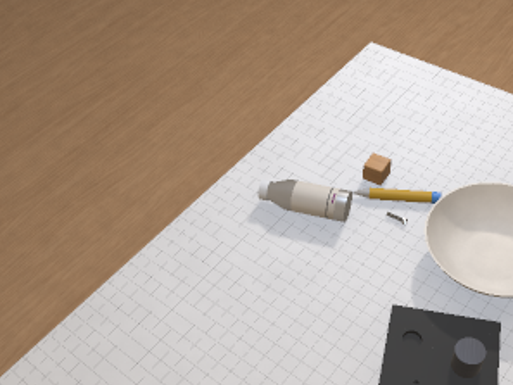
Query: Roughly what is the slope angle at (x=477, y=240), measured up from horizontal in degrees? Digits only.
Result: 1
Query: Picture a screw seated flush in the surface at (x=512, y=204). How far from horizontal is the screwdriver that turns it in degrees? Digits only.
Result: 38
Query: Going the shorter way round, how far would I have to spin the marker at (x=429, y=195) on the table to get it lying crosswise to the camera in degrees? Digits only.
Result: 11
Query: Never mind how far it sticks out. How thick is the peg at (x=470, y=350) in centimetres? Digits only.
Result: 3.5
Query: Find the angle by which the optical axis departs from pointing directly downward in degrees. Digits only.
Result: 43
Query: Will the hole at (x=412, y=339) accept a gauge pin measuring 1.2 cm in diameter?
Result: yes
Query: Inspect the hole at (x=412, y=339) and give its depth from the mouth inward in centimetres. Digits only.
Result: 0.7
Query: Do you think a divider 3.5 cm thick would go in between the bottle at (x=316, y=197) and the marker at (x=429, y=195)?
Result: no
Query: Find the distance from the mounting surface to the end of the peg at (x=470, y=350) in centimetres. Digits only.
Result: 3.6
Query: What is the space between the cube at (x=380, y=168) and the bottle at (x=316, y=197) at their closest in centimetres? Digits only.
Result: 5.5
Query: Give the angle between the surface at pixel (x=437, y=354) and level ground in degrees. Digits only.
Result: 0
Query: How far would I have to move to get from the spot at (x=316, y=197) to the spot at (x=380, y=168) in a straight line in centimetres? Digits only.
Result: 11.5
